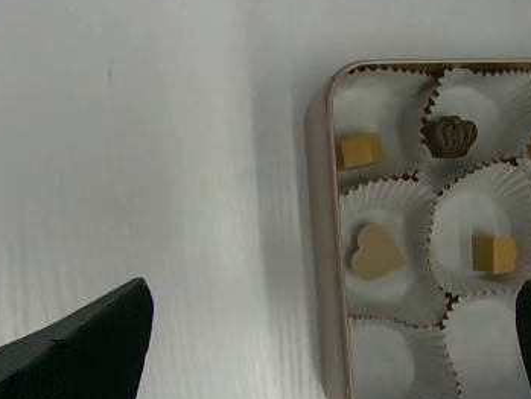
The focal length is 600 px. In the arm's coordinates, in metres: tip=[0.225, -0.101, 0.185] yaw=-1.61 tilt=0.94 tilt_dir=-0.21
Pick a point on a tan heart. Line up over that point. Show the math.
Tan heart: pixel (378, 259)
Going straight down, the gripper lands at: (263, 273)
Error right in the picture ≈ 0.059 m
Error up in the picture ≈ 0.006 m
Picture right, in the arm's axes = (cos(yaw), sin(yaw)) = (cos(-1.61), sin(-1.61)) = (-0.039, -0.999)
Picture up, in the arm's axes = (-sin(yaw), cos(yaw)) = (0.999, -0.039)
Move = error right × picture right + error up × picture up = 0.059 × (-0.039, -0.999) + 0.006 × (0.999, -0.039) = (0.004, -0.059) m
Goal = tip + move = (0.225, -0.101) + (0.004, -0.059) = (0.229, -0.160) m
Length of the move = √(0.004² + (-0.059)²) = 0.059 m
Lined up already (within 0.02 m)? 0.059 ≥ 0.02, so no
